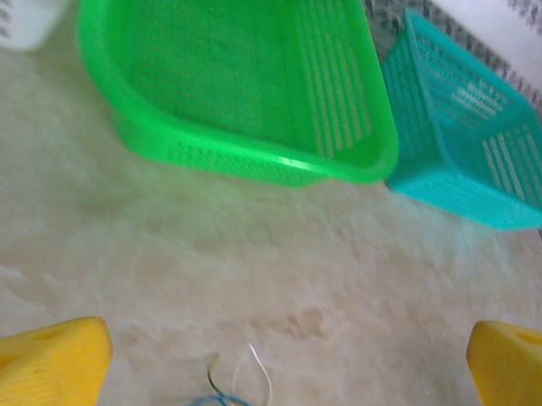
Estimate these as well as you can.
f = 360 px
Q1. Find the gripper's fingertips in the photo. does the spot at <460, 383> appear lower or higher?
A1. In the photo, the spot at <460, 383> appears lower than the gripper's fingertips.

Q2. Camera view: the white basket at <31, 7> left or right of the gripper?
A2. Left.

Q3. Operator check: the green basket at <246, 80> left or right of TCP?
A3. Should be left.

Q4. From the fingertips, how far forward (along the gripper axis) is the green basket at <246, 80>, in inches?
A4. 13.5 in forward.

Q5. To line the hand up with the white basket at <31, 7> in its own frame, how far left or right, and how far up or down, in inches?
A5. Go 5.7 in left and 3.3 in up.

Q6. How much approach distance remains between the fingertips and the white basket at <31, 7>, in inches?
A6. Still 6.2 in.

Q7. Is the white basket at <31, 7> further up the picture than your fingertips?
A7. Yes.

